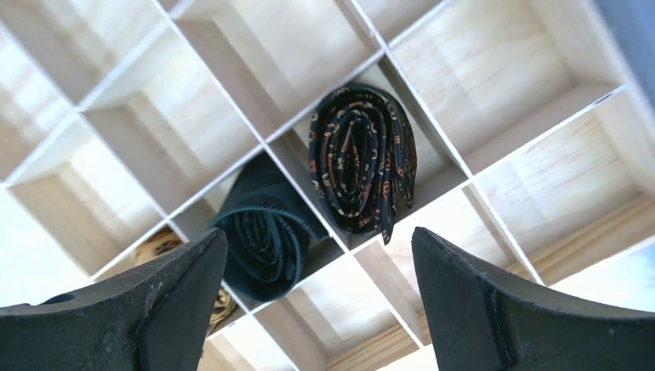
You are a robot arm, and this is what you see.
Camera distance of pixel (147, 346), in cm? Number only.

8.1

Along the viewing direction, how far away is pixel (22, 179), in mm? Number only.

288

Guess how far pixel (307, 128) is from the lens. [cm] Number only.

28.4

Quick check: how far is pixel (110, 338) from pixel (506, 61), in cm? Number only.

29.5

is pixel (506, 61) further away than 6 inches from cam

Yes.

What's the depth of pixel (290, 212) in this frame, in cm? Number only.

23.4

